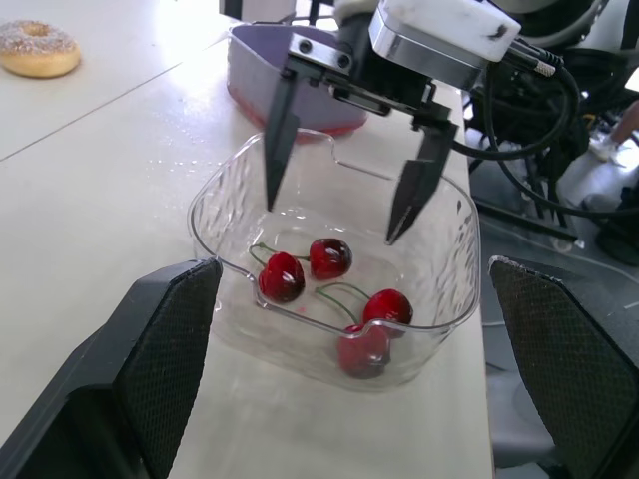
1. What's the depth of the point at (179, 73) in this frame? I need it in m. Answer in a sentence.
Looking through the camera, the point at (179, 73) is about 0.484 meters away.
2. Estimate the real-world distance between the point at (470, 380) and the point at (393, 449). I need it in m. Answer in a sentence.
A straight line from the point at (470, 380) to the point at (393, 449) would be 0.071 meters long.
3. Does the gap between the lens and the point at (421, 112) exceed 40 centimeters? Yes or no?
no
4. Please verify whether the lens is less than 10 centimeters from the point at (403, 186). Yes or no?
no
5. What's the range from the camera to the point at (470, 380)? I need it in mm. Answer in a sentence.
From where the picture was taken, the point at (470, 380) is about 241 millimeters away.
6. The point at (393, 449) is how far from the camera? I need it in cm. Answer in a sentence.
Along the camera's viewing axis, the point at (393, 449) is 20.0 centimeters out.
